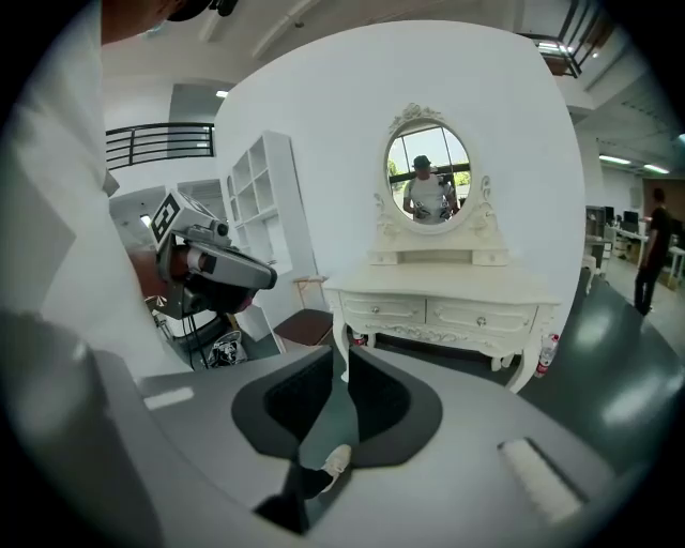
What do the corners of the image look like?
The corners are black because the wide fisheye view is roughly circular.

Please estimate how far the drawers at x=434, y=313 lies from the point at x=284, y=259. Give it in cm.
155.2 cm

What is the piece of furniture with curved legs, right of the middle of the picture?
It is a cream-white dressing table with ornate carving.

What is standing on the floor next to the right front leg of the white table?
A clear plastic bottle with a red label is next to that leg.

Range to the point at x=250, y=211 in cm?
160.2 cm

